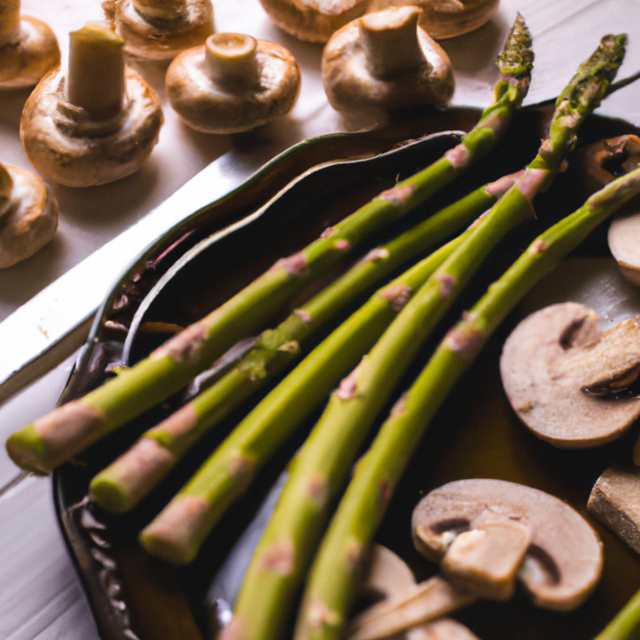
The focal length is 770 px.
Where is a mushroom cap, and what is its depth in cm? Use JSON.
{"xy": [530, 508], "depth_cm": 17.9}
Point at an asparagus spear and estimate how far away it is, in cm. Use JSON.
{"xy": [272, 356], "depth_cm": 18.3}
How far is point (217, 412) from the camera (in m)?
0.176
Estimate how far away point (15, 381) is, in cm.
21.5
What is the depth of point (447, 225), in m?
0.212
